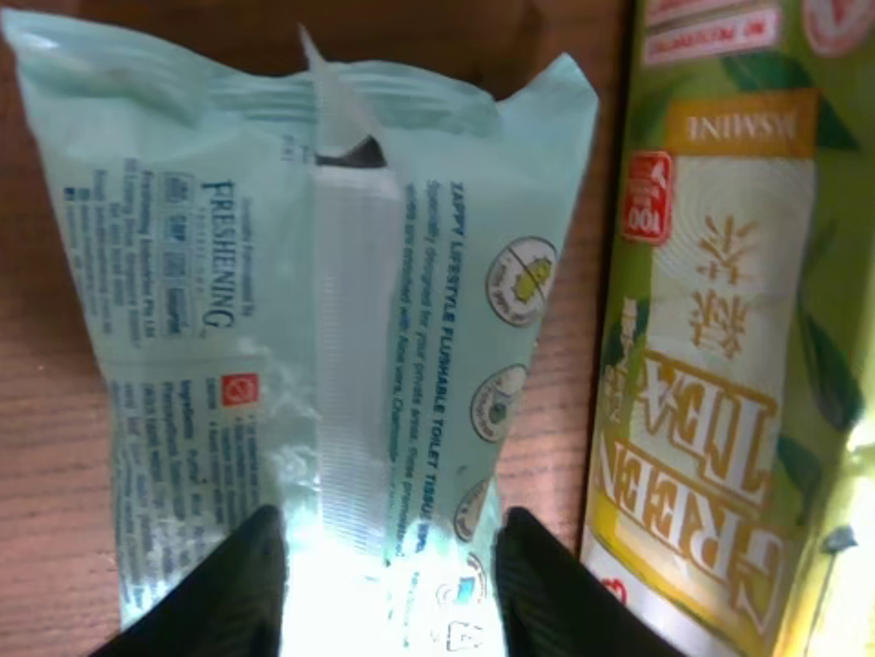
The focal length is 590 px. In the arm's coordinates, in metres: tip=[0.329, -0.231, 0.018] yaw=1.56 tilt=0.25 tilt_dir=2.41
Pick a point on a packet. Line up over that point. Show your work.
Packet: at (314, 216)
Going straight down, the gripper lands at: (379, 538)
Error right in the image ≈ -0.010 m
Error up in the image ≈ 0.052 m
Image right, in the arm's axes = (cos(yaw), sin(yaw)) = (cos(1.56), sin(1.56)) = (0.011, 1.000)
Image up, in the arm's axes = (-sin(yaw), cos(yaw)) = (-1.000, 0.011)
Move = error right * image right + error up * image up = -0.010 * (0.011, 1.000) + 0.052 * (-1.000, 0.011) = (-0.052, -0.009) m
Goal = tip + move = (0.329, -0.231) + (-0.052, -0.009) = (0.277, -0.240) m
Distance to move = sqrt((-0.052)^2 + (-0.009)^2) = 0.053 m
Lined up before moving (within 0.02 m)? 0.053 >= 0.02, so no
